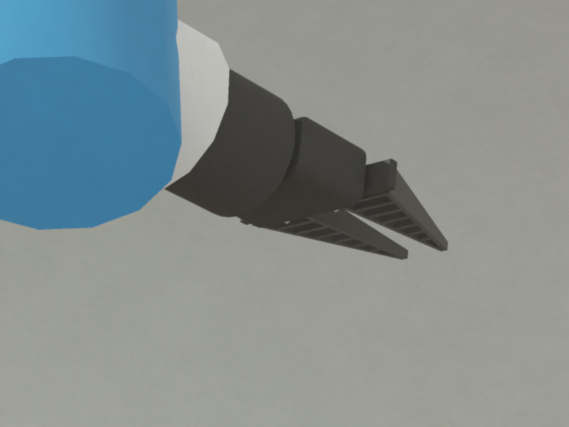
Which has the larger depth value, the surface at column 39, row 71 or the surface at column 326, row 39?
the surface at column 326, row 39
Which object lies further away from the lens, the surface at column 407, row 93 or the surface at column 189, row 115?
the surface at column 407, row 93
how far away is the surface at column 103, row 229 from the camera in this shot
2.54 meters
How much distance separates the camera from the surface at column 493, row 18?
2.86 meters
